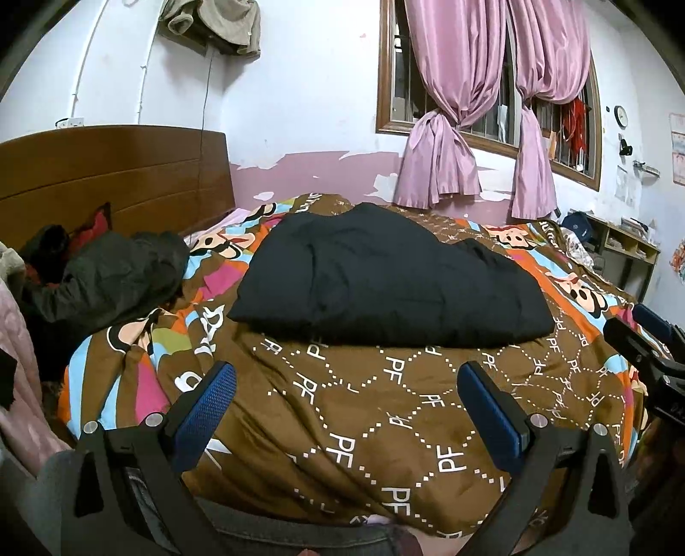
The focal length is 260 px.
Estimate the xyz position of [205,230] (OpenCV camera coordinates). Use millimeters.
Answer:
(-664, -278, 1124)

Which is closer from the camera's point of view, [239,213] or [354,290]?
[354,290]

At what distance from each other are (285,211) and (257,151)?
54.0 cm

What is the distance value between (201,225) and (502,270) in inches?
47.09

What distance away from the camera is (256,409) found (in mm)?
227

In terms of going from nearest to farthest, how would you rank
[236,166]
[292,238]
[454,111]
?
[292,238], [454,111], [236,166]

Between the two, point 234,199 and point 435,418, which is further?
point 234,199

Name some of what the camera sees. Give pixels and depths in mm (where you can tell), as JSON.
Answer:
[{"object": "black garment", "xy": [385, 282], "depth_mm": 312}, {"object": "wooden headboard", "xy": [116, 171]}, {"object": "brown quilt", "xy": [343, 428], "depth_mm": 228}, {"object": "dark jacket", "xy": [116, 274]}]

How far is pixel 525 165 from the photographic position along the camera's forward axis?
117.6 cm

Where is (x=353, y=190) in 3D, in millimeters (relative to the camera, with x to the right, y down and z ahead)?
(59, -553, 1415)

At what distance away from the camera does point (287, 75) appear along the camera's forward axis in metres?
1.101

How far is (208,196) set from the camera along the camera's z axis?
111.9 centimetres

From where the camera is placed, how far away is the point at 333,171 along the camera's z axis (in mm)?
1369

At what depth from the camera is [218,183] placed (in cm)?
120.7

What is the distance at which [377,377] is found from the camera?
0.325 metres

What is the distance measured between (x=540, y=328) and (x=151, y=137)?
1251 mm

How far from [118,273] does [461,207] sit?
5.209 ft

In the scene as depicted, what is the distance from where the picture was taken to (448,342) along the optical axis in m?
0.345
